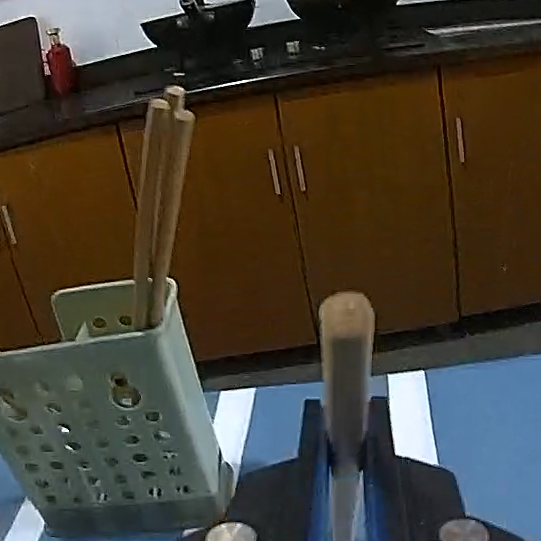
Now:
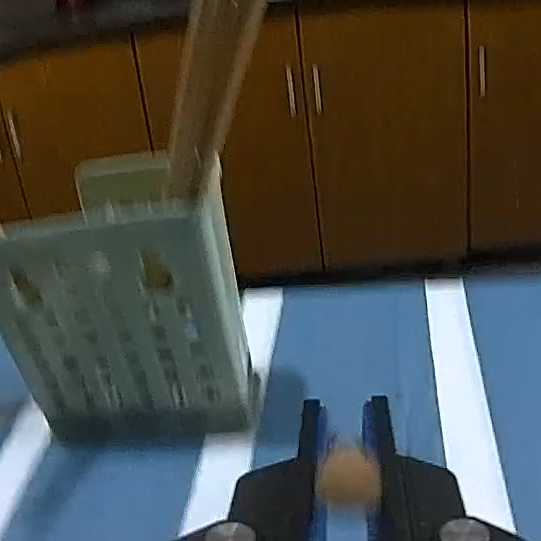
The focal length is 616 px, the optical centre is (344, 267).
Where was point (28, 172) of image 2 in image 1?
[24, 259]
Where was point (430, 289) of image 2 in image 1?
[393, 380]
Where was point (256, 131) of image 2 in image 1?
[243, 212]
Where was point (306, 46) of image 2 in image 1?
[286, 128]
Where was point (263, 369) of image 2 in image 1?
[235, 459]
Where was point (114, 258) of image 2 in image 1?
[86, 377]
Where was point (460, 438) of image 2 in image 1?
hidden
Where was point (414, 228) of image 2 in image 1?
[404, 298]
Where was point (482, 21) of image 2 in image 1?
[456, 89]
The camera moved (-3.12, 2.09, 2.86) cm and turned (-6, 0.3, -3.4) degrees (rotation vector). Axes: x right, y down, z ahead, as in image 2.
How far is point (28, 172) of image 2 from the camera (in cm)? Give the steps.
Same point in image 1: (24, 259)
Lens distortion: too large to triangulate
Depth by eye ~ 142.9 cm
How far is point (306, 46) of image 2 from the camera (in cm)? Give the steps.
Same point in image 1: (286, 128)
Lens distortion: too large to triangulate
Depth by eye ~ 133.2 cm
